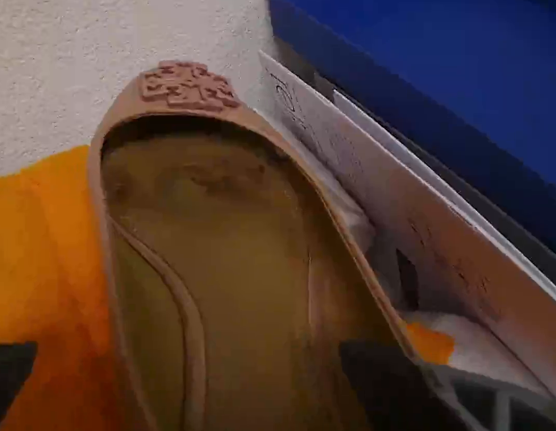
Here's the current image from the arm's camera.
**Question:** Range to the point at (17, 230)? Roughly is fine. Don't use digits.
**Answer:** nineteen centimetres

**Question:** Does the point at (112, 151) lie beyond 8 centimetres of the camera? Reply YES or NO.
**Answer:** YES

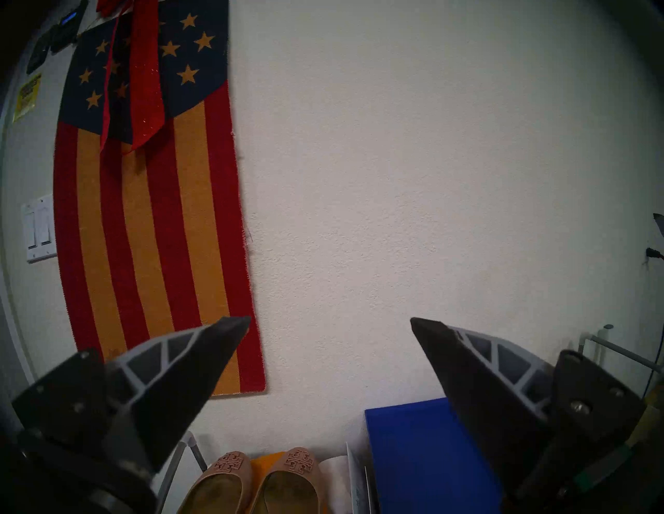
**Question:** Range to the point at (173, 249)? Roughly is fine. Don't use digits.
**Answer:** thirty-eight centimetres

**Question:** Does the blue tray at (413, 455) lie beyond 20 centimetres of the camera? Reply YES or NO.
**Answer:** YES

